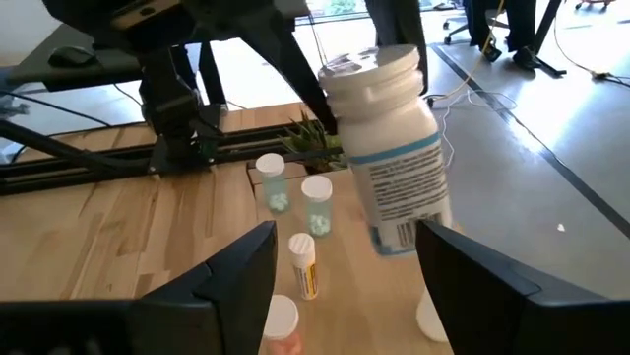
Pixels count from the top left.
In the hand cam, gripper up or down to aim squarely at the blue-banded supplement label at (x=399, y=174)? Reply in plain English.
Aiming the end effector at the blue-banded supplement label at (x=399, y=174) requires, in the camera image, a move up.
In the hand cam, gripper up or down to aim squarely at the white bottle at (x=370, y=79)? Reply in plain English.
Aiming the end effector at the white bottle at (x=370, y=79) requires, in the camera image, a move up.
What lateral correction lines the TCP up with the blue-banded supplement label at (x=399, y=174)? Reply in plain English.
The horizontal offset in the image from the tool tip to the blue-banded supplement label at (x=399, y=174) is 1.9 cm right.
how far in front of the tool tip is the blue-banded supplement label at (x=399, y=174), along the approach
Reply in plain English.
The approach depth from the fingertips to the blue-banded supplement label at (x=399, y=174) is about 1.7 cm.
side-to-side offset of the cap at (x=316, y=183) from fingertips
Reply in plain English.
To be in line with the cap at (x=316, y=183), the fingertips should slide 1.5 cm left.
What's the approach distance from the fingertips to the white bottle at (x=370, y=79)? Reply in plain English.
Projected onto the approach axis, the distance from the fingertips to the white bottle at (x=370, y=79) comes to 1.3 cm.
What left-right shift would put the TCP in line with the white bottle at (x=370, y=79)? Reply in plain English.
Compared with the fingertips, the white bottle at (x=370, y=79) sits off to the side by 0.6 cm right.
